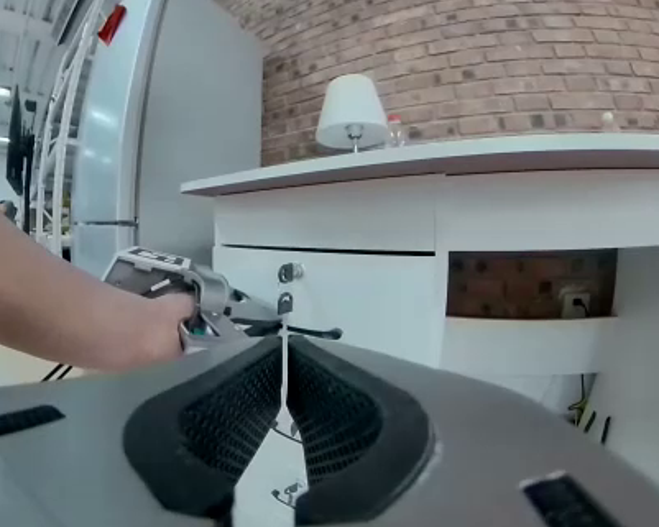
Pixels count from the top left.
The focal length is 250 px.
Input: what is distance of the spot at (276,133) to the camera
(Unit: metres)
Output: I'd say 0.887 metres.
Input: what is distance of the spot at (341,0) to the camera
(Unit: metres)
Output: I'd say 0.668 metres.
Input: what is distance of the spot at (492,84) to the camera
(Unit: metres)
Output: I'd say 0.573 metres.
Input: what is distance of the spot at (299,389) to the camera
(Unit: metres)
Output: I'd say 0.100 metres.
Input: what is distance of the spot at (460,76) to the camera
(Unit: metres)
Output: I'd say 0.602 metres.
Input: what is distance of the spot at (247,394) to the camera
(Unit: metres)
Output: I'd say 0.080 metres.
